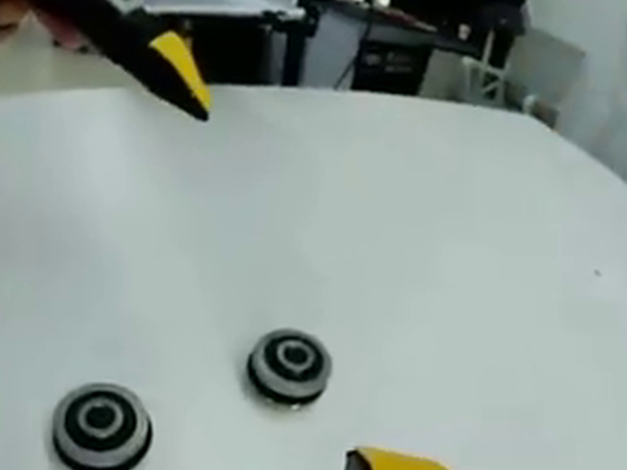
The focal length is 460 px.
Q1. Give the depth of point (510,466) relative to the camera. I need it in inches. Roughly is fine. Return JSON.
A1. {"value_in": 9}

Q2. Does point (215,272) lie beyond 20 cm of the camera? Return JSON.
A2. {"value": true}

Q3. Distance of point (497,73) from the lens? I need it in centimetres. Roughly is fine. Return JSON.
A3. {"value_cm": 224}

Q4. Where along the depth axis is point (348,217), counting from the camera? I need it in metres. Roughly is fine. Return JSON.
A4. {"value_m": 0.41}

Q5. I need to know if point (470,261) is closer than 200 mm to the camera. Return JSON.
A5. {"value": false}

